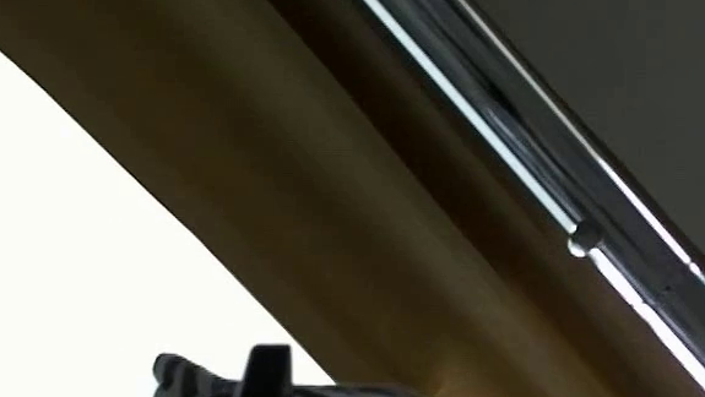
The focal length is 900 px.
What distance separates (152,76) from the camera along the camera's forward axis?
3.387 ft

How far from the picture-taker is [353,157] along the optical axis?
1014mm

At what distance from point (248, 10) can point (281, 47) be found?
5.3 centimetres

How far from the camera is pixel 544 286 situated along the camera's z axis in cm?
113.0

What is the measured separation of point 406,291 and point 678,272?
2.584 feet

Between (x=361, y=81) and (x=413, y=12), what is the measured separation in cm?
81.4

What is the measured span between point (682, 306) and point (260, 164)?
78.5 centimetres

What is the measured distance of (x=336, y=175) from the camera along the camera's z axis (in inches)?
40.47

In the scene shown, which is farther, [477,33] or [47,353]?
[47,353]

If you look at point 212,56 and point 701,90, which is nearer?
point 212,56

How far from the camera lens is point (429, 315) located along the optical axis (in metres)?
1.079

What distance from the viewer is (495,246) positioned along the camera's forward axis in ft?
3.675

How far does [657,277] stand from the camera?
0.289 m

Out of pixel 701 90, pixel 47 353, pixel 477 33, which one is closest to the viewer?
pixel 477 33

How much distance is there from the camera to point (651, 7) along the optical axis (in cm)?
146.3

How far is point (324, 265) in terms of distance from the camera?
3.471 feet

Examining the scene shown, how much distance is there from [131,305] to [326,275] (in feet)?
0.756

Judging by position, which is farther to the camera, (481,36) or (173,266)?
(173,266)

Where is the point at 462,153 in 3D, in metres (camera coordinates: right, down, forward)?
(0.134, -0.054, 1.101)

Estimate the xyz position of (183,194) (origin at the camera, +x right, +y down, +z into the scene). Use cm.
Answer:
(-19.0, -0.4, 101.3)

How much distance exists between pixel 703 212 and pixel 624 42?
31.1 cm

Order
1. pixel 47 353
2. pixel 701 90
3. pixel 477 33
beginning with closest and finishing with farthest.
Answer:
pixel 477 33, pixel 47 353, pixel 701 90

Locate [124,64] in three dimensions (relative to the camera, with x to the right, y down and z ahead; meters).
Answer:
(-0.257, -0.150, 1.030)
